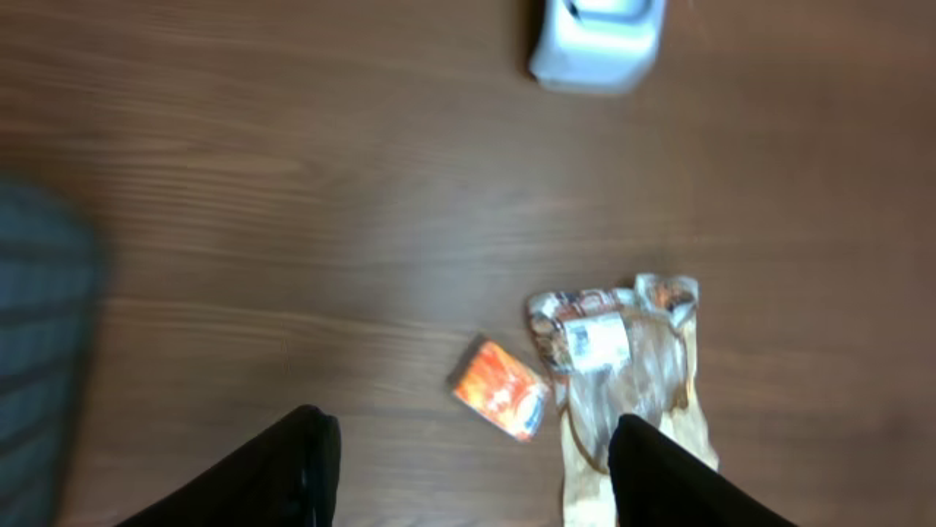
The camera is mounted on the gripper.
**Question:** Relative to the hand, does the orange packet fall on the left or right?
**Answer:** right

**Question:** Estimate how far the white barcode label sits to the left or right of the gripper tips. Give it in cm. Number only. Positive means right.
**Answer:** 10.5

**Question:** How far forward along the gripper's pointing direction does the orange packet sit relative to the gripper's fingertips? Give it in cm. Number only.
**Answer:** 22.8

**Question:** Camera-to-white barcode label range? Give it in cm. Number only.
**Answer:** 39.4

